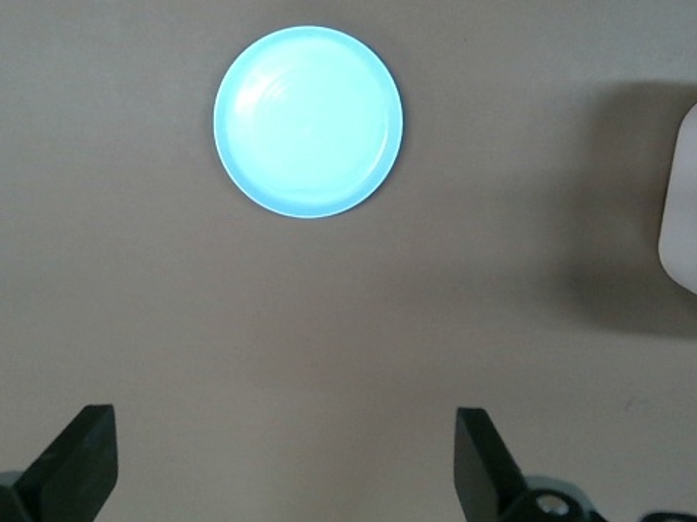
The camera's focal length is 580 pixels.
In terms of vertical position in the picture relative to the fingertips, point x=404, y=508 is further down.
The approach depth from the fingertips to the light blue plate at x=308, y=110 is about 423 mm.
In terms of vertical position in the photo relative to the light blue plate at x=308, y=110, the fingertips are further down.
